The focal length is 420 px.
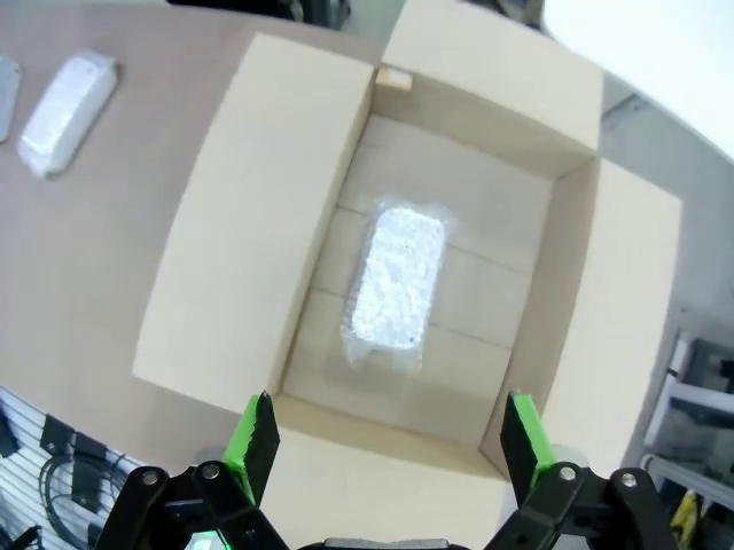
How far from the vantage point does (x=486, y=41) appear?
1.210 ft

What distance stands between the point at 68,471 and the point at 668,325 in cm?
213.1

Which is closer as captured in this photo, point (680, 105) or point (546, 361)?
point (546, 361)

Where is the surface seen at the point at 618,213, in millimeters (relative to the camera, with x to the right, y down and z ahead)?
(263, -75, 373)

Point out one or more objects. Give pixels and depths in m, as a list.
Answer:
- open cardboard box [264, 218]: 0.343 m

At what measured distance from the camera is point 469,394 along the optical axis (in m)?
0.461

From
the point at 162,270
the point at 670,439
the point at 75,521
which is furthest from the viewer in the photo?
the point at 670,439

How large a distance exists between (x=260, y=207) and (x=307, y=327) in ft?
0.514

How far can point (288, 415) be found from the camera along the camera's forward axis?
1.265 feet

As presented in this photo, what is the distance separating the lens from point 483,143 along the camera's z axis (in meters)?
0.452

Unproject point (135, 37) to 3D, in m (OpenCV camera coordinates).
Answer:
(-0.326, -0.352, 0.449)

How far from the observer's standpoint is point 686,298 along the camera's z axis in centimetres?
153.2

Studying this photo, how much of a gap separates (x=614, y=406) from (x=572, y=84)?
1.133 feet

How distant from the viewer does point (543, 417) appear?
0.362 m

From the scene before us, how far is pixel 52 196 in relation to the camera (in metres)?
0.438

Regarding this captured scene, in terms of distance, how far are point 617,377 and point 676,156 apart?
186.1 cm

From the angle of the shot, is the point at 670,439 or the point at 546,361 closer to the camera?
the point at 546,361

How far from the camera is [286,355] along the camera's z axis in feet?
1.357
